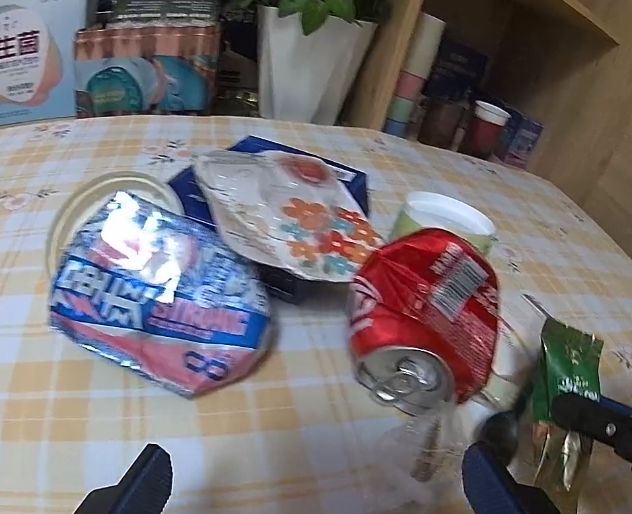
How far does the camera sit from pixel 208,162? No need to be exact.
About 10 in from the camera.
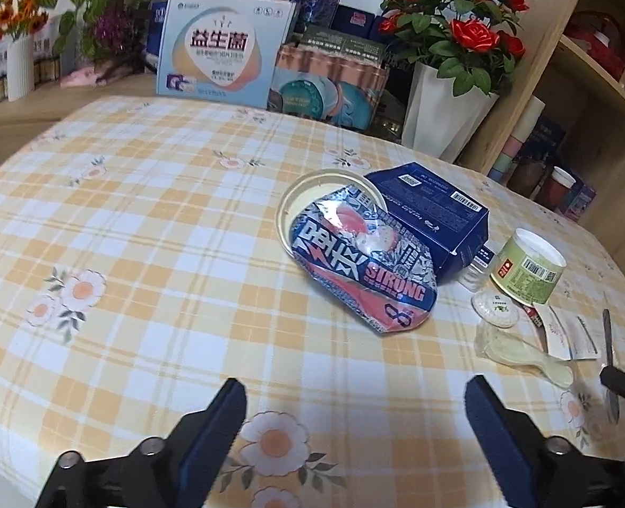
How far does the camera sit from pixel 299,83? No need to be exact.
About 21 in from the camera.
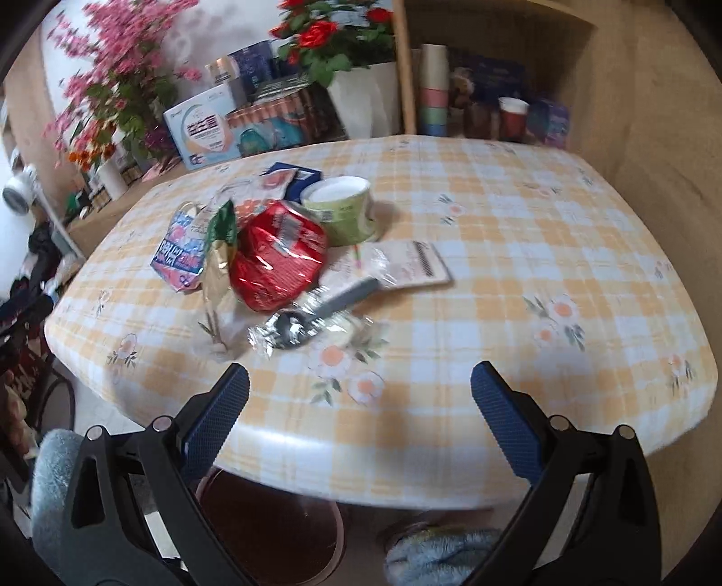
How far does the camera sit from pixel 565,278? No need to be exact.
About 9 in from the camera.
